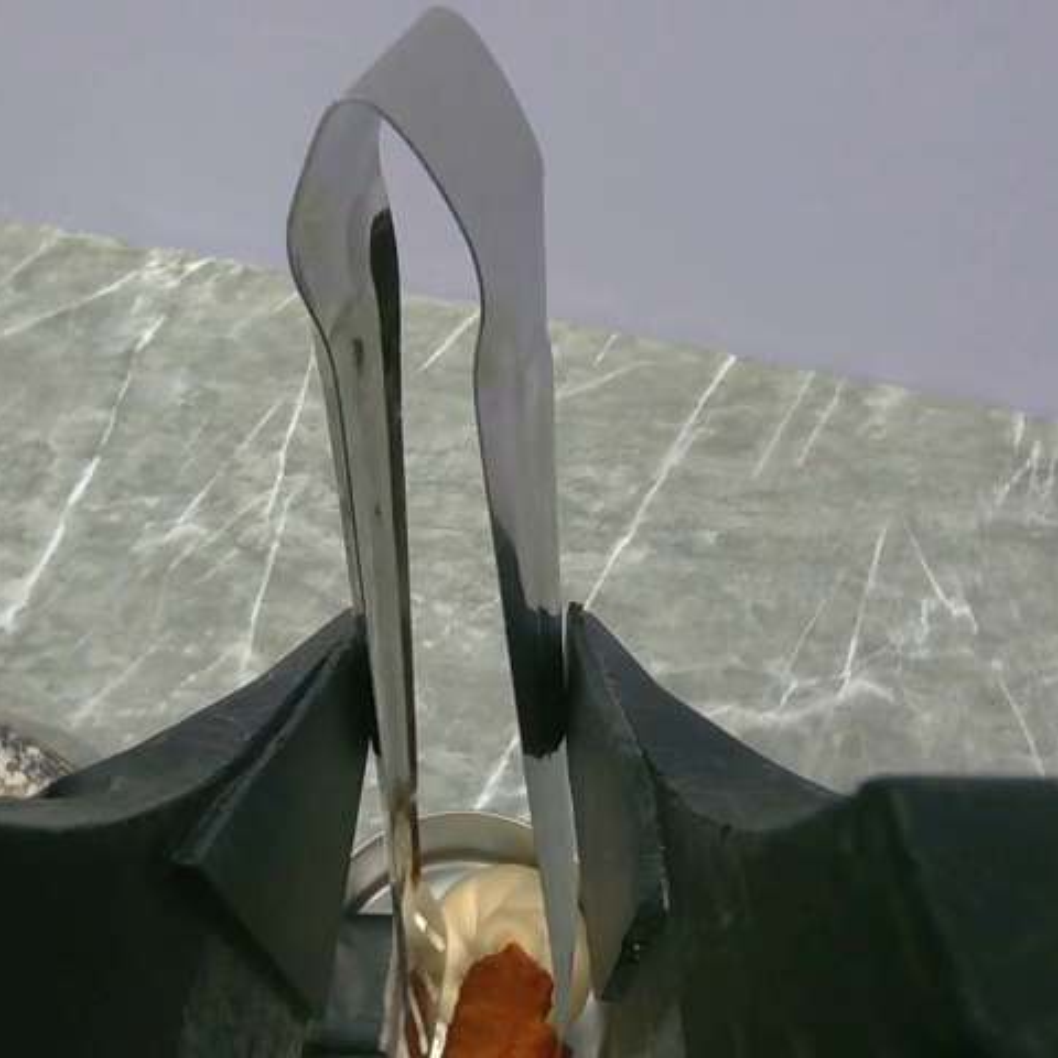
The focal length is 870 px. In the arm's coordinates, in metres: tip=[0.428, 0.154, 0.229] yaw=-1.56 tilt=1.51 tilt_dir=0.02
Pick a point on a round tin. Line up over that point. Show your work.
Round tin: at (459, 843)
Spot straight below the gripper: (482, 891)
Gap right in the picture ≈ -0.009 m
Gap up in the picture ≈ 0.016 m
Picture right, in the arm's axes = (cos(yaw), sin(yaw)) = (cos(-1.56), sin(-1.56)) = (0.011, -1.000)
Picture up, in the arm's axes = (-sin(yaw), cos(yaw)) = (1.000, 0.011)
Move = gap right · picture right + gap up · picture up = -0.009 · (0.011, -1.000) + 0.016 · (1.000, 0.011) = (0.016, 0.009) m
Goal = tip + move = (0.428, 0.154) + (0.016, 0.009) = (0.444, 0.163) m
Distance to move = √(0.016² + 0.009²) = 0.018 m
Already lined up (within 0.02 m)? 0.018 < 0.02, so yes
